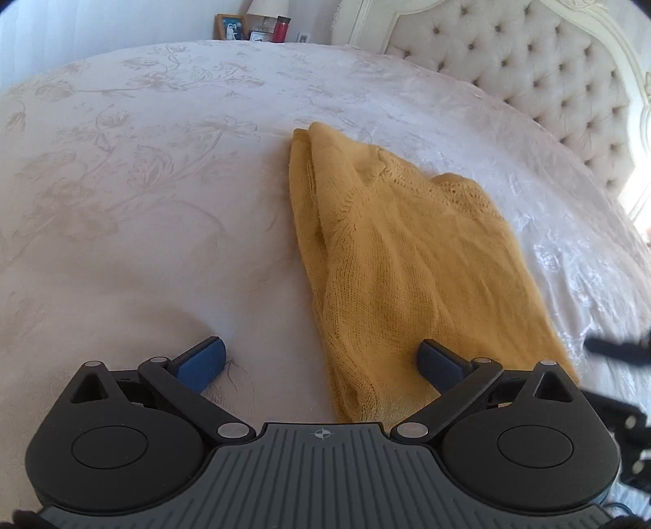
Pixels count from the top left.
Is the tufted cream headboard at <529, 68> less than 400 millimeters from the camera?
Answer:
no
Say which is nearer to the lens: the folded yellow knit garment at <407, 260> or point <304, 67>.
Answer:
folded yellow knit garment at <407, 260>
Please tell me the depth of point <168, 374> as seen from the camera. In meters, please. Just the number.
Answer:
0.082
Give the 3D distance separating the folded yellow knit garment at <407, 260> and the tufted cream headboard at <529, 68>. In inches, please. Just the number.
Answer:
54.5
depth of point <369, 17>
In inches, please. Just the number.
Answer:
40.2
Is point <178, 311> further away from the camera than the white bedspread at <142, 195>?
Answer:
no
